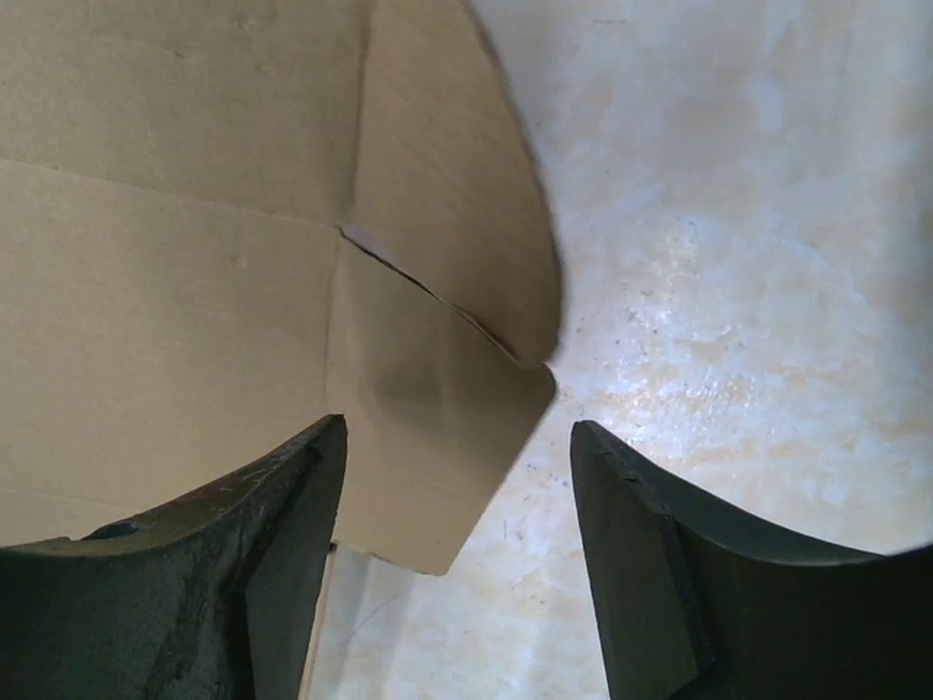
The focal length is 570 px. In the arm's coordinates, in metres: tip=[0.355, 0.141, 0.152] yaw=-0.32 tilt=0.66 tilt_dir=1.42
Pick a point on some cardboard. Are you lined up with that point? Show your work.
Cardboard: at (196, 146)
Going straight down, the gripper lands at: (486, 342)
Offset right in the picture ≈ -0.122 m
Offset up in the picture ≈ 0.083 m
Picture right, in the arm's axes = (cos(yaw), sin(yaw)) = (cos(-0.32), sin(-0.32)) = (0.949, -0.315)
Picture up, in the arm's axes = (-sin(yaw), cos(yaw)) = (0.315, 0.949)
Move = offset right × picture right + offset up × picture up = -0.122 × (0.949, -0.315) + 0.083 × (0.315, 0.949) = (-0.090, 0.117) m
Goal = tip + move = (0.355, 0.141) + (-0.090, 0.117) = (0.265, 0.258) m
Length of the move = √((-0.090)² + 0.117²) = 0.148 m
Lined up (within 0.02 m)? 0.148 ≥ 0.02, so no
